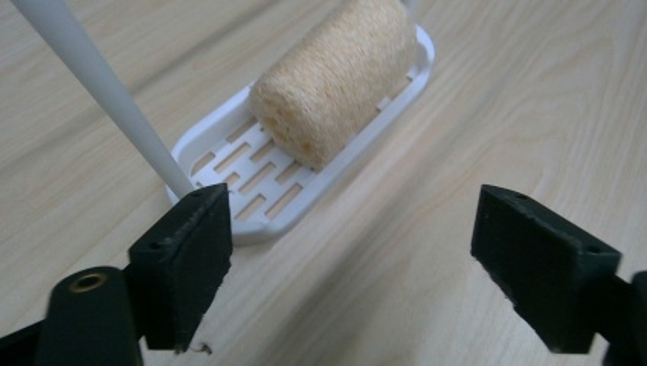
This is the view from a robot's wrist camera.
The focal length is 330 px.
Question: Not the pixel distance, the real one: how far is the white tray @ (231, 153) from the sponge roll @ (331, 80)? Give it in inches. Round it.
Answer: Just about 3 inches.

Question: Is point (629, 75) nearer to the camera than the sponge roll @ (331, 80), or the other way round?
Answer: Going with the sponge roll @ (331, 80).

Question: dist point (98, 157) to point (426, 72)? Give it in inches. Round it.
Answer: About 7 inches.

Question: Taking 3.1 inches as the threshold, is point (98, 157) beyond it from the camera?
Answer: yes

